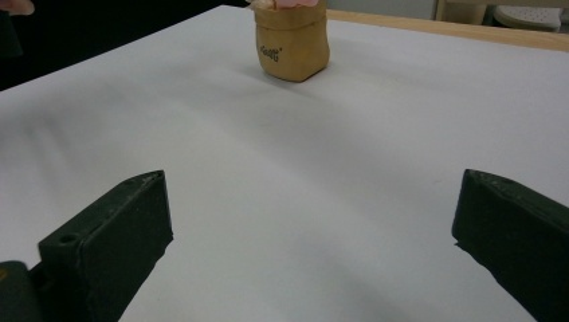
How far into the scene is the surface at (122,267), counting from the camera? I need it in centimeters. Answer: 7 centimeters
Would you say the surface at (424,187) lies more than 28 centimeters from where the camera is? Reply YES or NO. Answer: NO
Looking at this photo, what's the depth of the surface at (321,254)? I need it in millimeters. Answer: 166 millimeters
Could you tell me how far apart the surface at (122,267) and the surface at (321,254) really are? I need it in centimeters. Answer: 12 centimeters
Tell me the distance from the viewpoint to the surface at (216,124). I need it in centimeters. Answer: 29 centimeters
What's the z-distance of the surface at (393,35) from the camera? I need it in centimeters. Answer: 37 centimeters
